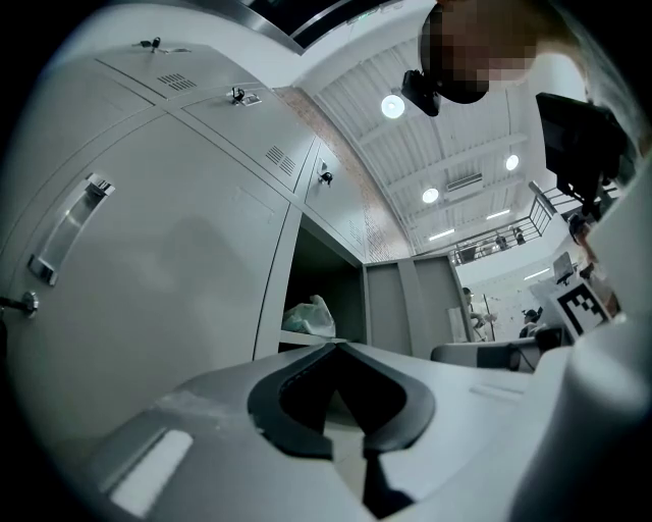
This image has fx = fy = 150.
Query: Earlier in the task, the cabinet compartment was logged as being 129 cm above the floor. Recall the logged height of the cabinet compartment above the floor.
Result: 129 cm
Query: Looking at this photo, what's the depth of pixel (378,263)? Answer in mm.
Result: 417 millimetres
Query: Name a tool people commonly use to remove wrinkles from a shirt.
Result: A clothes iron
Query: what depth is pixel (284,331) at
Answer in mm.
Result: 224 millimetres
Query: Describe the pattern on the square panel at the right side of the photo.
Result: Black and white blocky squares, like a fiducial marker
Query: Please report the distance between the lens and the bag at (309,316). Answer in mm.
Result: 318 millimetres
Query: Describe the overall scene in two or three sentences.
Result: A wide-angle view shows a dark gripper in front of pale grey cabinets, one of which has an open compartment. Behind them is a bright indoor space with a white ceiling, round lights and a railing on an upper level. A person with a blurred face leans in at the top right, and other people are visible in the background.
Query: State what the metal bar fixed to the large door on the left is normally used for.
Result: It is a handle, used for pulling the door open or closed.
